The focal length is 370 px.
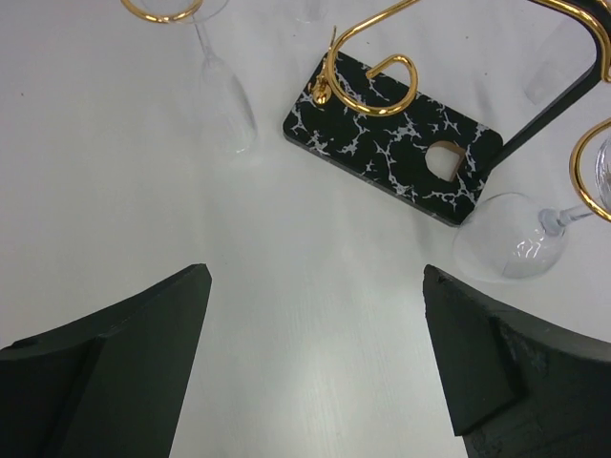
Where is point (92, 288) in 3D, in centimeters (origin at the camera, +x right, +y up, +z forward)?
(-26.4, -7.1, 44.8)

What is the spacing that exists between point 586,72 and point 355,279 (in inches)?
11.70

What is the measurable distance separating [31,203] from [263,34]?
1.239 ft

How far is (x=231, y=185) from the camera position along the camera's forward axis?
0.476 metres

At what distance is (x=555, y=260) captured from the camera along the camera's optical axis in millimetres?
286

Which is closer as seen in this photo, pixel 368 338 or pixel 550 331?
pixel 550 331

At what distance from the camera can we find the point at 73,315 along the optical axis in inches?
17.38

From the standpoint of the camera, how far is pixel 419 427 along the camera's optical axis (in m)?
0.430

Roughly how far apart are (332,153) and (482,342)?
397 mm

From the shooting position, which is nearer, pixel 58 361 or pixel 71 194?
pixel 58 361

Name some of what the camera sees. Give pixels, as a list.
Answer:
- hanging glass (511, 239)

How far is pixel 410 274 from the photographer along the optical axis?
18.21 inches

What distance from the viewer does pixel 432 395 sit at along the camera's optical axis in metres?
0.437

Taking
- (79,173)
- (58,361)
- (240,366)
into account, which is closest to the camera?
(58,361)

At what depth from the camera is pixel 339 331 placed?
447 millimetres

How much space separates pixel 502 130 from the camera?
50.3cm

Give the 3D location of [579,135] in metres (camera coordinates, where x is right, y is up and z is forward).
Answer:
(0.369, 0.130, 0.505)

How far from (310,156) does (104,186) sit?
0.266 meters
